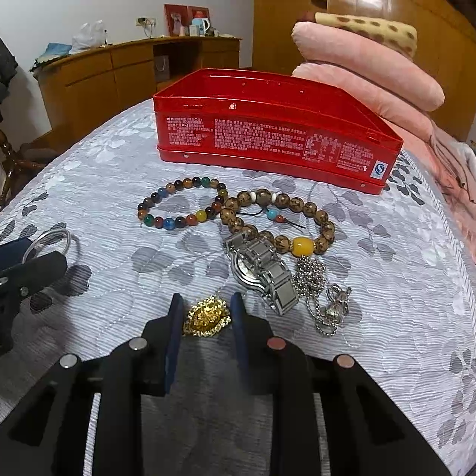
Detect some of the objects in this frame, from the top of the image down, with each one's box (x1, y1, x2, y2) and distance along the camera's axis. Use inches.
1. wooden desk: [34, 37, 240, 148]; 41.5 in
2. red metal box: [154, 69, 403, 194]; 6.7 in
3. colorful bead bracelet: [220, 189, 335, 257]; 5.5 in
4. silver wristwatch: [224, 231, 298, 315]; 4.8 in
5. silver chain necklace: [293, 257, 352, 337]; 5.0 in

